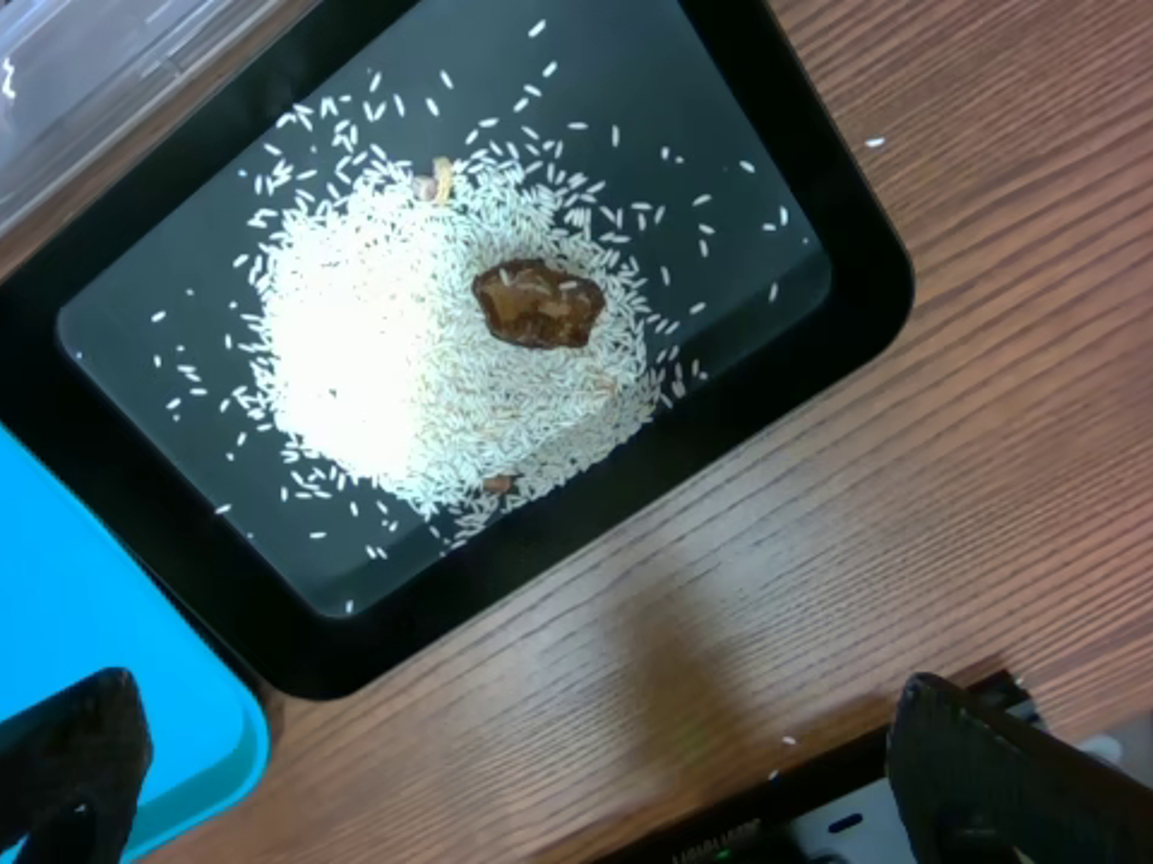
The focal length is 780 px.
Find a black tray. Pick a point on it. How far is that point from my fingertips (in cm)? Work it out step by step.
Where the fingertips would meet: at (513, 715), depth ≈ 9.5 cm
Black tray: at (75, 399), depth ≈ 29.1 cm
Forward = object depth − fingertip depth = 29.1 − 9.5 = 19.6 cm
Right of the fingertips ≈ -16.5 cm
Down from the fingertips ≈ -4.6 cm
Distance = √(forward² + right² + down²) = √(19.6² + (-16.5)² + (-4.6)²) = 26.0 cm
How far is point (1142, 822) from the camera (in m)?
0.060
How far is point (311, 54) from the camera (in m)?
0.248
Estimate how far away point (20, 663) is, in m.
0.337
